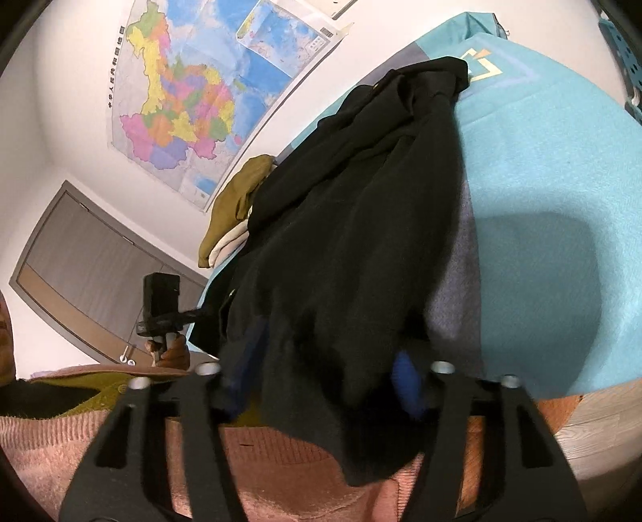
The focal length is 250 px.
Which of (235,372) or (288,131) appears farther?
(288,131)

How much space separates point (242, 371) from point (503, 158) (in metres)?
0.176

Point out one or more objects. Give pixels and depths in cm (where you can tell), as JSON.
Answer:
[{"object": "door", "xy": [84, 281]}, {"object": "wall map", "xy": [209, 92], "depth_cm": 52.1}]

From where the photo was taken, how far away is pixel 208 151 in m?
0.714

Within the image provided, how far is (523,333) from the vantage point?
0.244 ft

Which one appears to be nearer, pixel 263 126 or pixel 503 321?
pixel 503 321

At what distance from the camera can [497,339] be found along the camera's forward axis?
0.084 meters

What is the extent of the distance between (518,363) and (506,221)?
2.74 inches

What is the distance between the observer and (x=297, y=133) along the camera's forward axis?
59.4 centimetres

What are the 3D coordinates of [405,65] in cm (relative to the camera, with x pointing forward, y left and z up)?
(35.2, -16.0, 38.1)

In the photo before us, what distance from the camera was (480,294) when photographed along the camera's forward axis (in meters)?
0.099

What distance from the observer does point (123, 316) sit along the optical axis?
47.44 inches

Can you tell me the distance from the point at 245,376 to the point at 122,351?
1.744m

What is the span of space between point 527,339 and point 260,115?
0.699 m

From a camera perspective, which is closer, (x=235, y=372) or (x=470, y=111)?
(x=235, y=372)

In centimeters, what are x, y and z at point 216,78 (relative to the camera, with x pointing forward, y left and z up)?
(48.0, 28.5, 48.4)

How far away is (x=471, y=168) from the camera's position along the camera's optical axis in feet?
0.440

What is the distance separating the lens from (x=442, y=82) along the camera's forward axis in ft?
0.623
